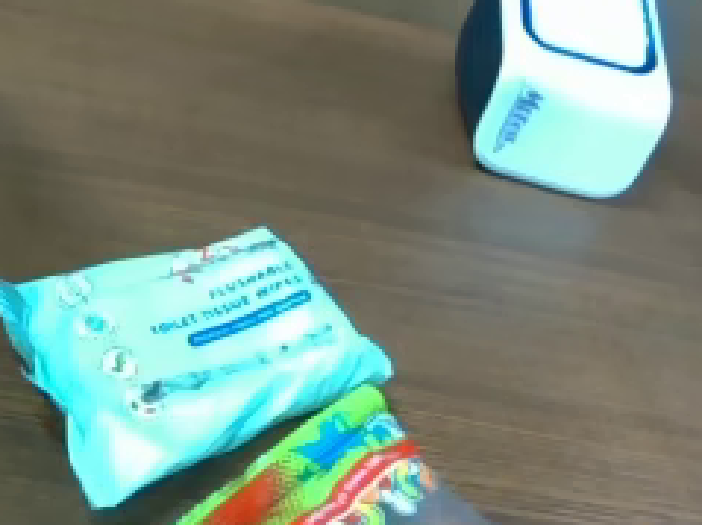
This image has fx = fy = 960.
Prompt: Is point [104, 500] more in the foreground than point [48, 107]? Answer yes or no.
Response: Yes.

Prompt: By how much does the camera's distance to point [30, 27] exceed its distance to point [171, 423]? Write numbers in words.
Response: Nineteen centimetres.

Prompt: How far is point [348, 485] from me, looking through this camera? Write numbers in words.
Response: Twenty-nine centimetres.

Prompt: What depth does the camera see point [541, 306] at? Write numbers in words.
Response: Forty-four centimetres.

